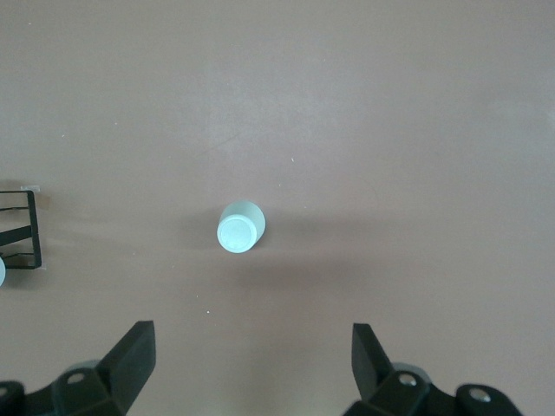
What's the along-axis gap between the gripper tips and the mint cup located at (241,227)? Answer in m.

About 0.305 meters, forward only.

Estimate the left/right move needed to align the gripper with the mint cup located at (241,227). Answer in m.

Approximately 0.039 meters left.

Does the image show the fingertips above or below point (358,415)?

The fingertips appear above point (358,415) in the image.

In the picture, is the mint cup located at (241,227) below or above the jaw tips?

The mint cup located at (241,227) appears above the jaw tips in the picture.

